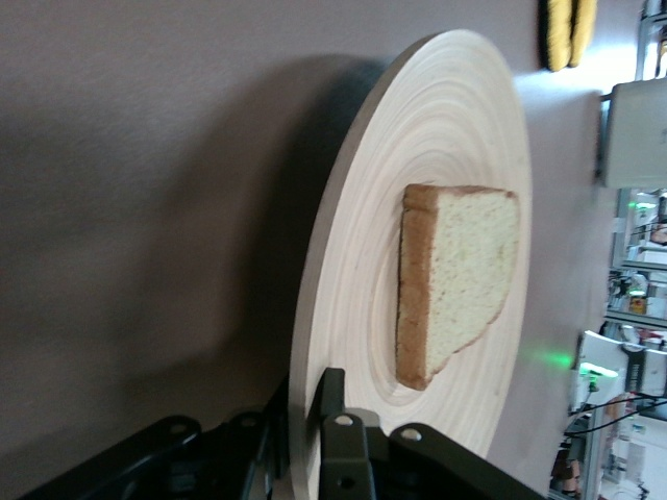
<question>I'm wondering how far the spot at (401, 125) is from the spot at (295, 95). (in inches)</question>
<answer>They're about 2.0 inches apart.</answer>
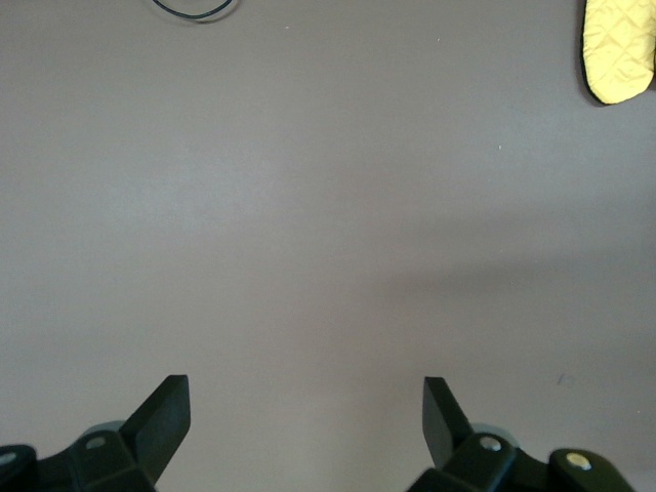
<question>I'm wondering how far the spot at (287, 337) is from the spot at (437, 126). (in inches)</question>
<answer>They're about 15.5 inches apart.</answer>
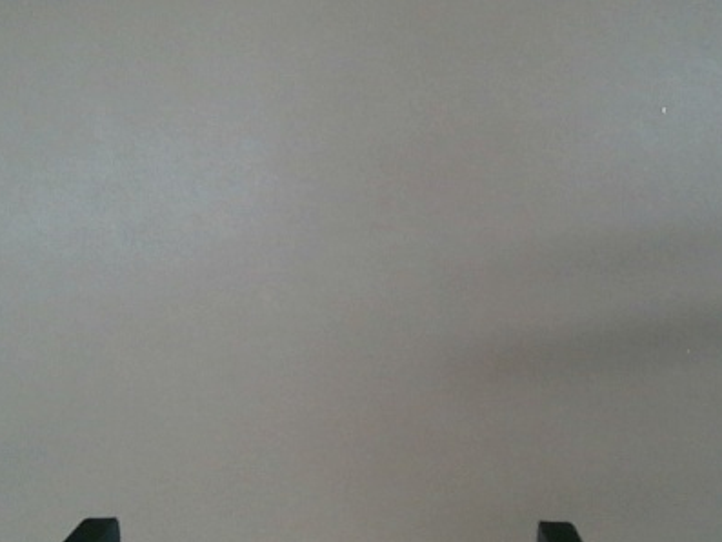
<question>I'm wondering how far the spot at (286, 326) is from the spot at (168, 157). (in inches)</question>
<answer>They're about 6.9 inches apart.</answer>
